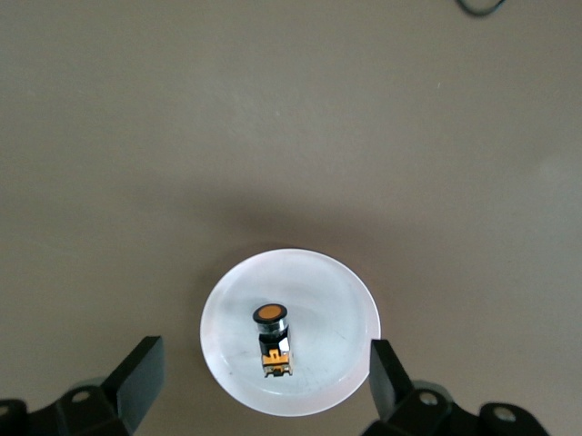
What is the direct line distance between the plate located at column 339, row 304 and pixel column 99, row 86?
Answer: They're about 32.4 cm apart.
Let me know the depth of the plate located at column 339, row 304.
Answer: 36.7 cm.
Tell me how far into the scene pixel column 294, row 94 sits, measured from the camera.
Answer: 34.3 cm from the camera.
Depth of pixel column 501, row 56 from the viewer?
Answer: Pixel column 501, row 56 sits about 33.9 cm away.
Measure how far pixel column 501, row 56 and pixel column 540, row 109 are from each other.
Answer: About 6.6 cm, straight-line.
Could you tell me how far apart pixel column 294, row 94 and pixel column 235, row 178 really are?
Answer: Just about 10.0 cm.
Less than 62 cm from the camera: is that where pixel column 235, row 178 is? (yes/no)
Answer: Yes.
What's the spatial distance between pixel column 512, row 73 and pixel column 75, row 58?
Answer: I'd say 42.6 cm.
